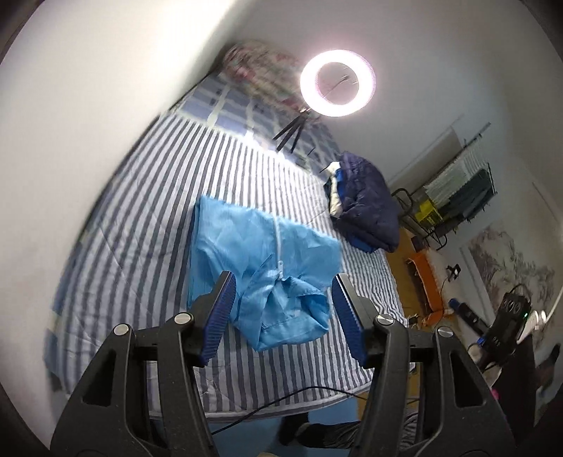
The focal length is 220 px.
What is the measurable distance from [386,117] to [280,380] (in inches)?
83.37

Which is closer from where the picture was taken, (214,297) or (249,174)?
(214,297)

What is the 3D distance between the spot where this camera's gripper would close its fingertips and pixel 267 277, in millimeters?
279

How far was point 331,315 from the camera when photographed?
469 mm

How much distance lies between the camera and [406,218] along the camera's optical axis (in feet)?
7.566

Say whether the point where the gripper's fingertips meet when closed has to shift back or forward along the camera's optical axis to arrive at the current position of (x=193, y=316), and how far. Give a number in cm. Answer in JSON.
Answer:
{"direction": "back", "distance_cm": 5.4}

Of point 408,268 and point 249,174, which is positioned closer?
point 249,174

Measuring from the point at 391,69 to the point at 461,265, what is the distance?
116.44 inches

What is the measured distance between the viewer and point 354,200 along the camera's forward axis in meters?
0.669

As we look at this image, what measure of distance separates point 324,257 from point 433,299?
68.70 inches

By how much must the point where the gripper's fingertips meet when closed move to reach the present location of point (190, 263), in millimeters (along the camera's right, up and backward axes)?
(-153, -31, -207)

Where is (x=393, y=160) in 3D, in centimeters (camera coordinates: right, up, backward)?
(121.7, 69.6, -208.0)

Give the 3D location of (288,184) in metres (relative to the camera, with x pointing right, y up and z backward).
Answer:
(0.021, 0.129, -0.708)

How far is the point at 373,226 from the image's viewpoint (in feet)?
2.154

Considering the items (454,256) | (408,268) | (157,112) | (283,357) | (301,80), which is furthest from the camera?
(454,256)

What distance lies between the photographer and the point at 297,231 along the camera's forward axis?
508 millimetres

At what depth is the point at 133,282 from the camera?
10.04 inches

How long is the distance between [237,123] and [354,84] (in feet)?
1.569

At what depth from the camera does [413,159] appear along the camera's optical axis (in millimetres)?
2071

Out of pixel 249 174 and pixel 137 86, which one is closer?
pixel 137 86

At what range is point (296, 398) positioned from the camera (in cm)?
30.3

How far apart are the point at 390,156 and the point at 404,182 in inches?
19.53

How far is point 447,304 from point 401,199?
1.230m

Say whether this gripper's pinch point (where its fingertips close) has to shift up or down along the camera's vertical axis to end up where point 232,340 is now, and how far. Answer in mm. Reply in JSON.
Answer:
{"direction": "down", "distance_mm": 156}

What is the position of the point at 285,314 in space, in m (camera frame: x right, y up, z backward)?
(0.007, -0.168, -0.380)

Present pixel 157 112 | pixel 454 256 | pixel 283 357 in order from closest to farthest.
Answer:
1. pixel 283 357
2. pixel 157 112
3. pixel 454 256

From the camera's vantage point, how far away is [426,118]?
165.4cm
